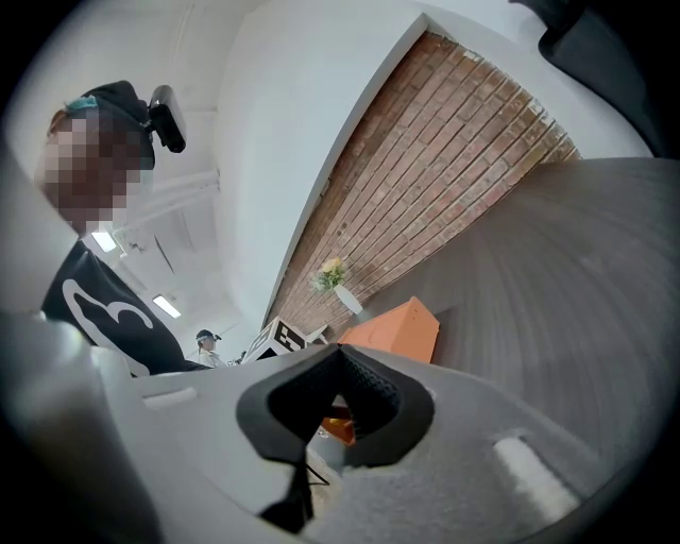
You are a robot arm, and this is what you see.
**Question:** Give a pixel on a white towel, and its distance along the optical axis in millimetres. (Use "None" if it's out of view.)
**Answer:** None

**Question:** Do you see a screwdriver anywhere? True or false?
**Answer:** false

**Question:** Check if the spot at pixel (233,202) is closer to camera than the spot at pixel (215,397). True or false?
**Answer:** false

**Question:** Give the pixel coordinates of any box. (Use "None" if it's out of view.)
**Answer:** (400,329)

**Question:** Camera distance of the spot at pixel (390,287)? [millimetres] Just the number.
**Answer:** 832

